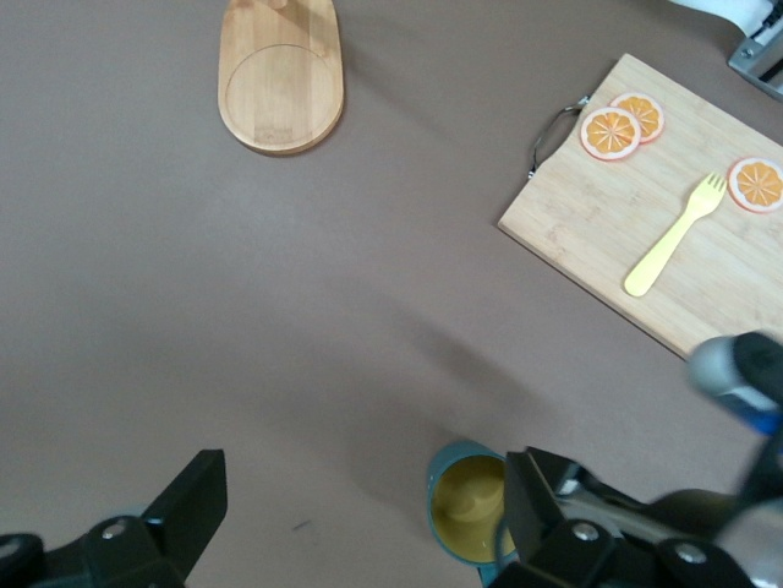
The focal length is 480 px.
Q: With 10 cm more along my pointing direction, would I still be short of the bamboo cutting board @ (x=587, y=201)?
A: yep
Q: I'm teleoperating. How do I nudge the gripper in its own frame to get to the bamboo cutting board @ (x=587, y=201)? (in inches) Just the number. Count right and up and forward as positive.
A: (8.0, 5.2, 12.8)
